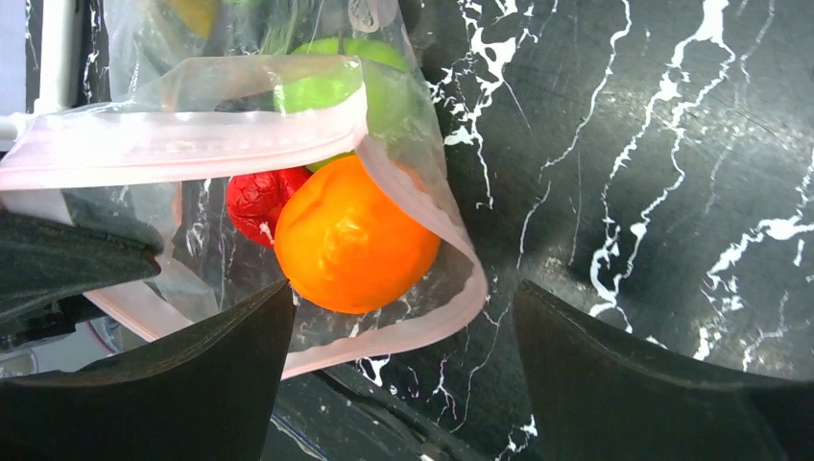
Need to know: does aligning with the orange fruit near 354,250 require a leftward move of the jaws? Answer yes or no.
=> yes
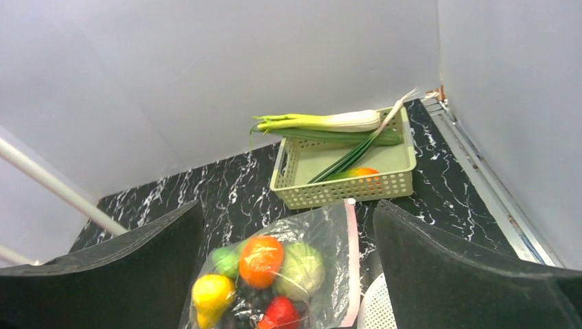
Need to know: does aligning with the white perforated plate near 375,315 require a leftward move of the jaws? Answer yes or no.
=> no
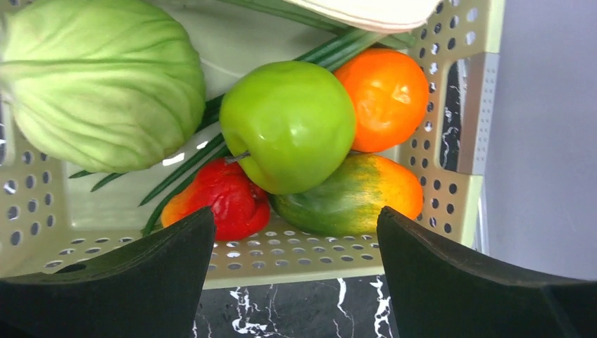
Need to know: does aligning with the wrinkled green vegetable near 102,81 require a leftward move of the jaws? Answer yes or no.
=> yes
